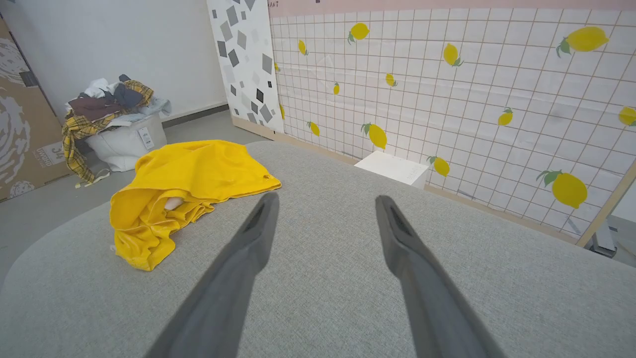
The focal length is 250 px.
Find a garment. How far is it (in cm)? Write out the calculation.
Pixel: (206, 172)
Edge pixels: (114, 234), (246, 149)
Size in the image = √((246 - 114)² + (234 - 149)²) = 157 px
True size ≈ 22.7 cm
Depth = focal length × true size / size in the image = 250 × 22.7 / 157 = 36.1 cm
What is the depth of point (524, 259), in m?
0.266
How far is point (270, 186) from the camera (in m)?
0.395
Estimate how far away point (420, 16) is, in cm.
69.7
